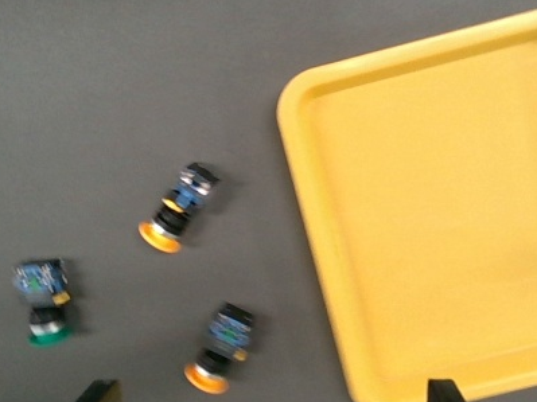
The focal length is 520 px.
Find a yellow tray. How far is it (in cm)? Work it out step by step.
Location: (451, 162)
Edges: (427, 40), (515, 389)
Apparent size = √((515 − 427)² + (389 − 40)²) = 360 px
True size ≈ 33.5 cm
Distance from the camera = focal length × true size / apparent size = 520 × 33.5 / 360 = 48.4 cm
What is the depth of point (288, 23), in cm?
44.8
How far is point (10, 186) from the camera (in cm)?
48.2
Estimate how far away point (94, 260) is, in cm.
49.8
